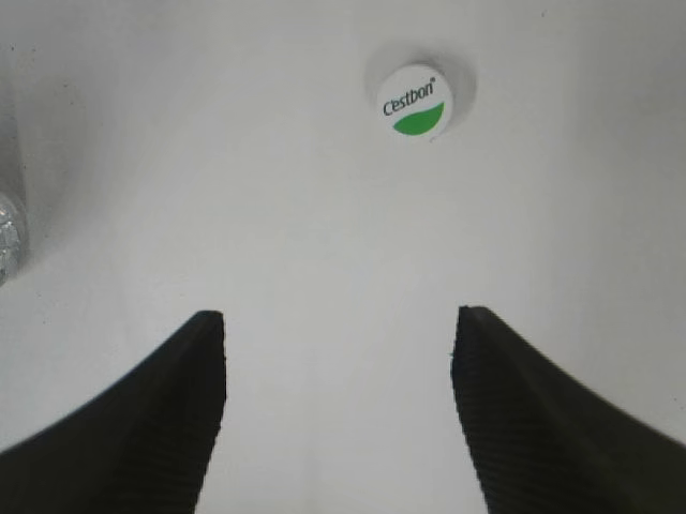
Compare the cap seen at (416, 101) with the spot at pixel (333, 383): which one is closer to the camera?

the cap seen at (416, 101)

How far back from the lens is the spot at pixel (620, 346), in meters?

0.226 m

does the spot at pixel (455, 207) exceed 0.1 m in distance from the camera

yes

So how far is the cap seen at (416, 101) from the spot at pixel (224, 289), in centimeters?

13.2 cm

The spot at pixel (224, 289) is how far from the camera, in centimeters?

26.4 cm

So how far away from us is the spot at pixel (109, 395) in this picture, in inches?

3.3 in

